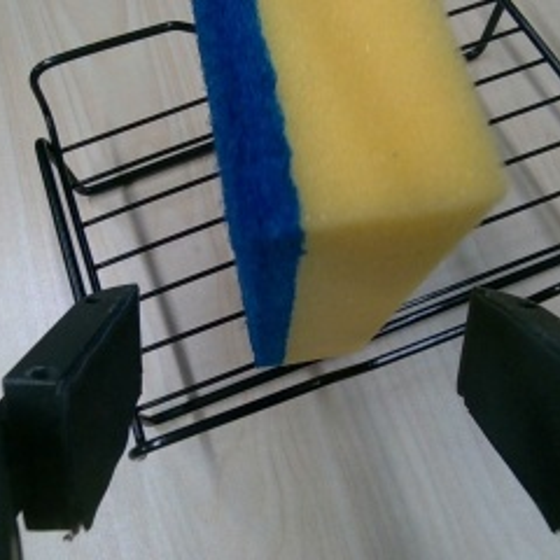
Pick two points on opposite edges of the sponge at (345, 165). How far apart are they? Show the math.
True size: about 3.5 cm
Edges: (225, 184), (490, 143)
Size in pixels = sqrt((490 - 225)^2 + (184 - 143)^2) = 268 px
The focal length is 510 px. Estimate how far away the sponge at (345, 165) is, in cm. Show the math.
Distance from the camera = focal length * true size / size in pixels = 510 * 3.5 / 268 = 6.7 cm
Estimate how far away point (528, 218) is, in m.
0.210
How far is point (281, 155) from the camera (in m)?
0.066
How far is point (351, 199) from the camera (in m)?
0.064
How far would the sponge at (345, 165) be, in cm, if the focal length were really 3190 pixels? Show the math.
Distance from the camera = focal length * true size / size in pixels = 3190 * 3.5 / 268 = 41.7 cm
